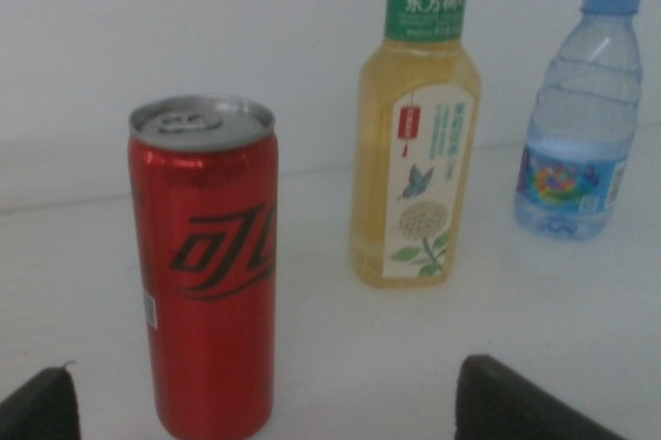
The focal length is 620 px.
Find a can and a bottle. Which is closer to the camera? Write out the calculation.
Can: at (203, 144), depth ≈ 20.7 cm
Bottle: at (583, 122), depth ≈ 39.2 cm
Compare the depths: 20.7 < 39.2
Closer to the camera: can
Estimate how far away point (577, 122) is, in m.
0.393
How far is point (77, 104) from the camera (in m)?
0.493
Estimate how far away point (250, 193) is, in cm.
22.0
